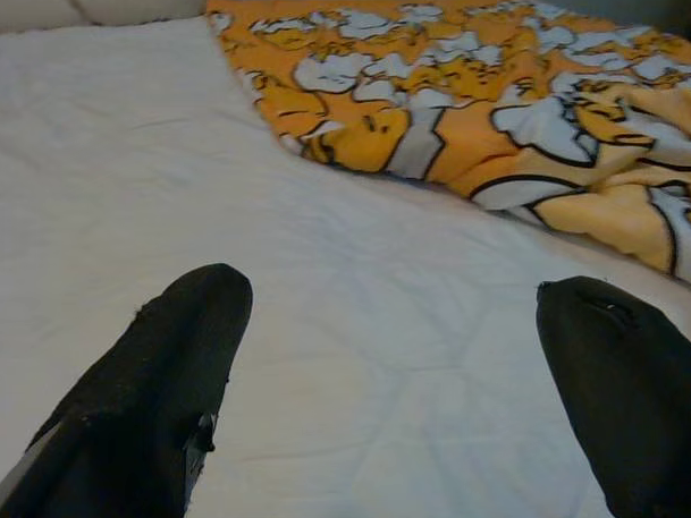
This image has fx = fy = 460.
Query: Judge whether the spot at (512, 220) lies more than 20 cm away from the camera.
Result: Yes
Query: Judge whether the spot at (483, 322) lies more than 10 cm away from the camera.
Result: Yes
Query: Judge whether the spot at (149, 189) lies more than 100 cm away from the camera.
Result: No
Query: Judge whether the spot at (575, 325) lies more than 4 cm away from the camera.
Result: Yes
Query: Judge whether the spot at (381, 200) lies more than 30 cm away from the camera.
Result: Yes
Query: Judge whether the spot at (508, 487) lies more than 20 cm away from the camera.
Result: Yes
